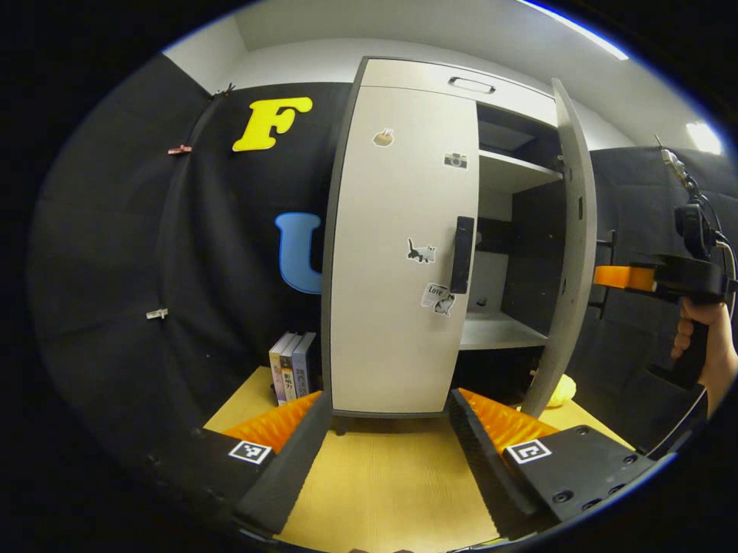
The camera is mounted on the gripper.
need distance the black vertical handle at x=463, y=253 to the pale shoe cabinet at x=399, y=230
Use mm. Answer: 111mm
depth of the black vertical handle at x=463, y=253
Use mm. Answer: 362mm
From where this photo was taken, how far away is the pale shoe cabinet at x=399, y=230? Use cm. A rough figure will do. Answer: 40cm
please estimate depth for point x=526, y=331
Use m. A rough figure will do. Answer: 0.50m
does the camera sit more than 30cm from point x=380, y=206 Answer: yep
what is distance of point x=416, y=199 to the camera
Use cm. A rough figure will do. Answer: 39cm
